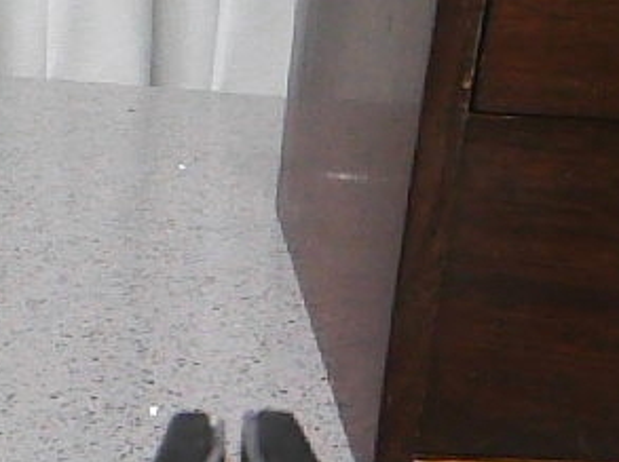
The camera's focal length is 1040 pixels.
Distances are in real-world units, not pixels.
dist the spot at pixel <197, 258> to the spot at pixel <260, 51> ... 34.3 centimeters
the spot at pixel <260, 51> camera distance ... 77.7 centimeters
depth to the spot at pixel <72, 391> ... 34.7 centimeters
